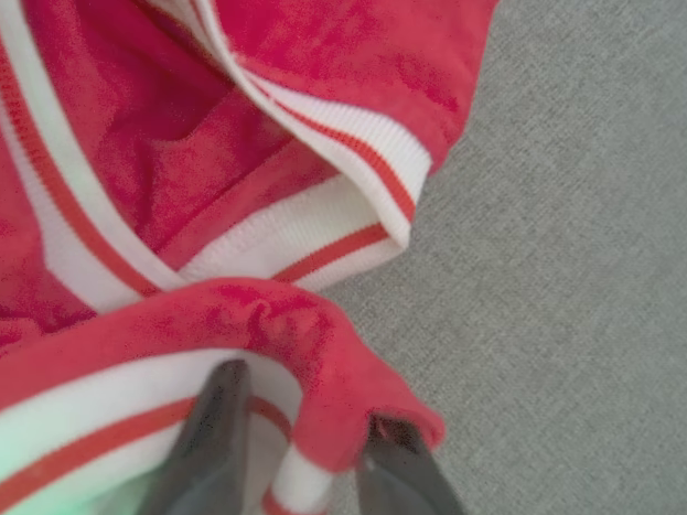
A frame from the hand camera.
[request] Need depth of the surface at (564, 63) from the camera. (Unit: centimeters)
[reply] Around 16.4 cm.
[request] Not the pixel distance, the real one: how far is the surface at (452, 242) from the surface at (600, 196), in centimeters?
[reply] They're about 4.9 cm apart.
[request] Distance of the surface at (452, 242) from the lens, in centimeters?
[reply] That's 15.0 cm.
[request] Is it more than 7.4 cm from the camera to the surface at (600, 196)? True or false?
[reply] True
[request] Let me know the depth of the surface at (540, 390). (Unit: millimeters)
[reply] It's roughly 152 mm from the lens.
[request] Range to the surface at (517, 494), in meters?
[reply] Estimated at 0.148 m.
